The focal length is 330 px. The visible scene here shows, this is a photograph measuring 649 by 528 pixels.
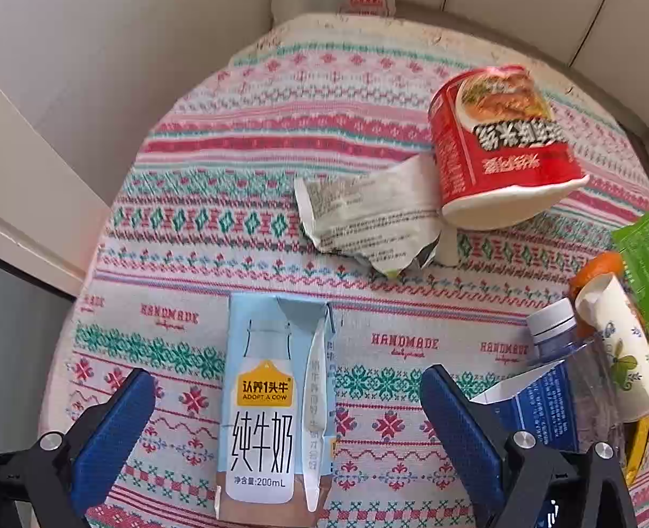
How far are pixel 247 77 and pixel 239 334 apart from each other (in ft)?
0.89

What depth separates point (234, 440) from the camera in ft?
0.46

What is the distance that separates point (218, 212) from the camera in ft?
0.71

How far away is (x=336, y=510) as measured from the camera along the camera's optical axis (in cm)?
15.3

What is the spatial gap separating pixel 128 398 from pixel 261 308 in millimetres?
84

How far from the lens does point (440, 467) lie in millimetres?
163

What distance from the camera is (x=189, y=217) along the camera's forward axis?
217mm

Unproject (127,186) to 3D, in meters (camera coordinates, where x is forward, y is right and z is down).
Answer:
(0.226, -0.156, -0.064)

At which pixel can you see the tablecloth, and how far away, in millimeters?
(197,225), 214 millimeters

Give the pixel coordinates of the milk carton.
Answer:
(275,411)

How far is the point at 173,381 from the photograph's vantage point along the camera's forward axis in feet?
0.58

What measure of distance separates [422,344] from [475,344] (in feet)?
0.12

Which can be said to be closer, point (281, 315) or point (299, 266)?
point (281, 315)

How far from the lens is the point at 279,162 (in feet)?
0.76

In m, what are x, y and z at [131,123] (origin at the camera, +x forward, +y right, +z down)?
(0.354, -0.248, -0.192)

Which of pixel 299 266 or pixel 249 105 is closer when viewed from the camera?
pixel 299 266

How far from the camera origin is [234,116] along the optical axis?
0.26m

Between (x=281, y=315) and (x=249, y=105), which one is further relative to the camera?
(x=249, y=105)

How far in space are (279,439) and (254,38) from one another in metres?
0.74
